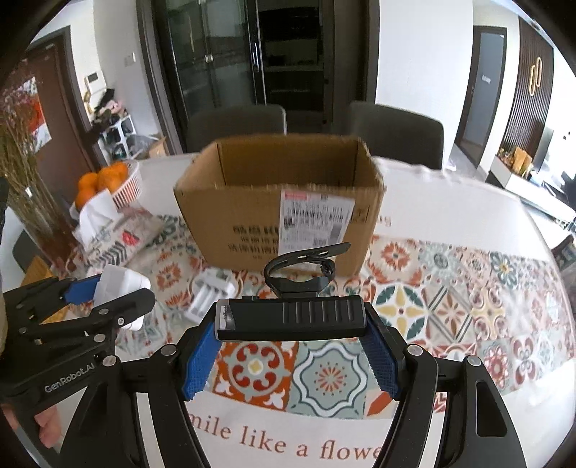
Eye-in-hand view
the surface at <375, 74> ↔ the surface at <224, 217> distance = 1289 mm
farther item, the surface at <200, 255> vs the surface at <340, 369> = the surface at <200, 255>
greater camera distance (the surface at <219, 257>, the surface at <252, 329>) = the surface at <219, 257>
